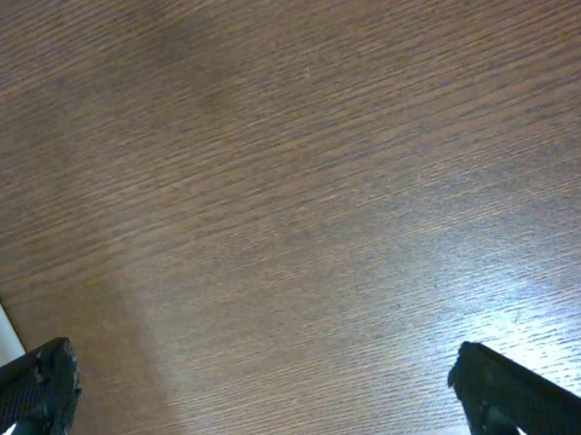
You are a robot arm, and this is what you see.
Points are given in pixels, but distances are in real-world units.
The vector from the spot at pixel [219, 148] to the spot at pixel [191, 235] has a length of 5.0 cm.
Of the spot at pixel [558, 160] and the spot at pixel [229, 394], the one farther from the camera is the spot at pixel [229, 394].
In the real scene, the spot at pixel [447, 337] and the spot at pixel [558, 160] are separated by 10.6 cm, point to point.
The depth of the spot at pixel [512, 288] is 21.3 cm.
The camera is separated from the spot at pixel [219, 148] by 20.1 cm.
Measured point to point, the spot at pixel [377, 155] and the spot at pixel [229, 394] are 16.1 cm apart.
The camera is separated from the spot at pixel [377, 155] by 20.0 cm.
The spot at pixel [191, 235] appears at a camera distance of 21.1 cm.
